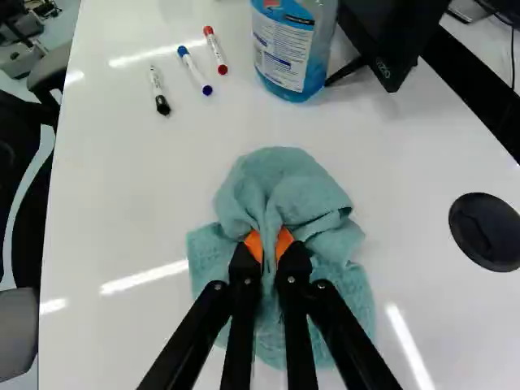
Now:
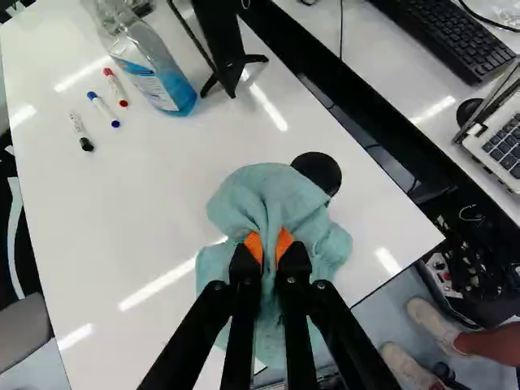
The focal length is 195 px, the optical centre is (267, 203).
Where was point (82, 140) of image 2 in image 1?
[159, 98]
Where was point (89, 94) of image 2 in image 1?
[180, 49]
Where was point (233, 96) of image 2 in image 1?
[394, 89]
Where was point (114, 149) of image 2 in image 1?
[198, 119]
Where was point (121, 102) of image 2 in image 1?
[220, 67]
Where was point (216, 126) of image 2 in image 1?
[343, 124]
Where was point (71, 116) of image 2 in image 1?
[152, 67]
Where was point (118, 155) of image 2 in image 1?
[201, 128]
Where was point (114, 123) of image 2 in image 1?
[205, 89]
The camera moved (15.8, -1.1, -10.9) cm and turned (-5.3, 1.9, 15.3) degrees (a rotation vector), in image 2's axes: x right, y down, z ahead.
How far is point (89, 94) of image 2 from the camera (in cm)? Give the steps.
Match in image 1: (180, 49)
Lens distortion: small
Without the rotation = (180, 49) rotated by (5.3, -1.9, -15.3) degrees = (121, 47)
Shift in y = 47 - 94 = -47 px
Pixels from centre = 47 - 203 = -156 px
Depth = (focal length * move down - pixels from centre * move ahead) / shift = (195 * (-1.1) - (-156) * (-10.9)) / (-47) = (-214.5 - 1700.4) / (-47) = -1914.9 / (-47) = 40.7 cm
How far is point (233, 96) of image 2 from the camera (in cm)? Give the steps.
Match in image 1: (394, 89)
Lens distortion: small
Without the rotation = (394, 89) rotated by (5.3, -1.9, -15.3) degrees = (355, 35)
Shift in x = 355 - 233 = 122 px
Pixels from centre = 355 - 267 = 88 px
Depth = (focal length * move right - pixels from centre * move ahead) / shift = (195 * 15.8 - 88 * (-10.9)) / 122 = (3081 - (-959.2)) / 122 = 4040.2 / 122 = 33.1 cm
